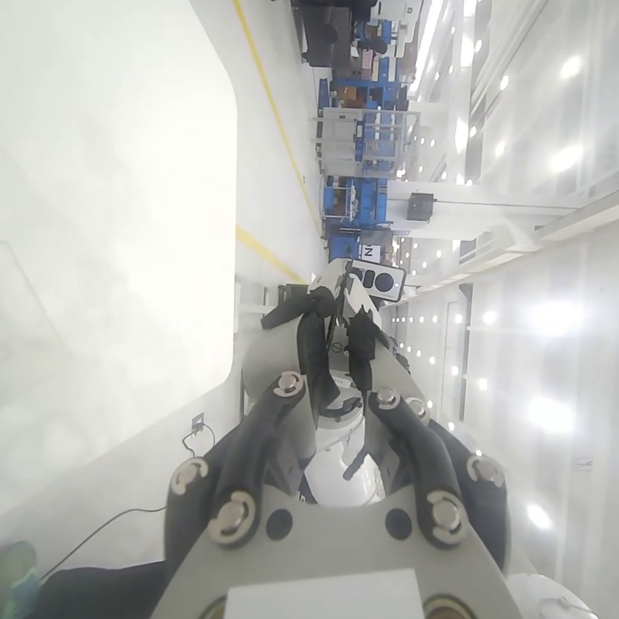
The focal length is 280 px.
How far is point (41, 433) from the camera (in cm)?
23.9
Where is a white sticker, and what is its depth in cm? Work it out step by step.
Pixel: (371, 614)
Endpoints: (225, 613), (423, 613)
Apparent size = 423 - 225 = 198 px
True size ≈ 3.4 cm
Depth = focal length · true size / apparent size = 280 · 3.4 / 198 = 4.8 cm
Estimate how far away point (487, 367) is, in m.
5.59
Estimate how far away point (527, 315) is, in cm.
506.2
